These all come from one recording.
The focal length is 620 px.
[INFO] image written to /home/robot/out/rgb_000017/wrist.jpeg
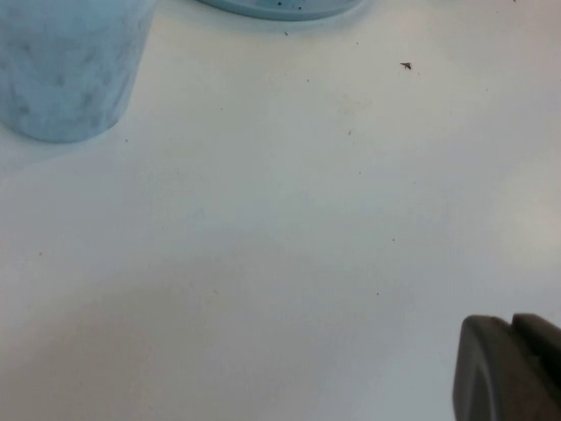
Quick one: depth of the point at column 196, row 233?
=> 0.266 m
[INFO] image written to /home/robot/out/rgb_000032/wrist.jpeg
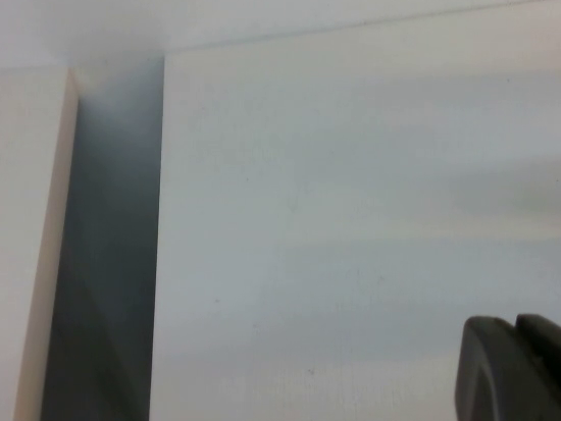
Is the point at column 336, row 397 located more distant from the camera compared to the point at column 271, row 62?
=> no
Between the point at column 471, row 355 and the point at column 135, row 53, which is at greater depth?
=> the point at column 135, row 53
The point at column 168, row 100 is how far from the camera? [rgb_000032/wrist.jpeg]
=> 0.449 m
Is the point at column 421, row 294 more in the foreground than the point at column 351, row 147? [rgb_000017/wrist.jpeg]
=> yes
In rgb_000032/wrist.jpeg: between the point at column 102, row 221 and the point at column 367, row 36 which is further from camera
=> the point at column 102, row 221
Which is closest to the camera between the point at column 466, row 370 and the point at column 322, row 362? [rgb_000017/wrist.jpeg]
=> the point at column 466, row 370
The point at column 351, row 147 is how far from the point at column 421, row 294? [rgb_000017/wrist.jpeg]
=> 0.089 m
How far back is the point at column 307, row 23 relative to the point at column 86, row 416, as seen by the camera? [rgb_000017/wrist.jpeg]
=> 0.162 m
